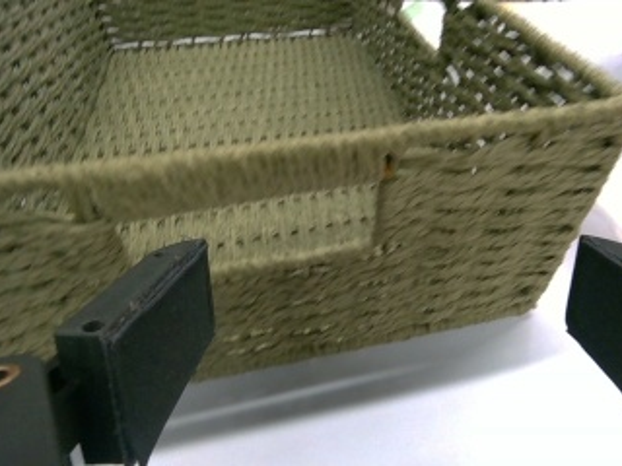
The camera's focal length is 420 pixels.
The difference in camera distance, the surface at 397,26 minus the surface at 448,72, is 7.3 cm.
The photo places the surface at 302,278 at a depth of 15.9 cm.
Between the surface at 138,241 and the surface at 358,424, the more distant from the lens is the surface at 138,241.
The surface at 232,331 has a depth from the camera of 17.4 cm.
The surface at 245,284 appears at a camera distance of 15.6 cm.
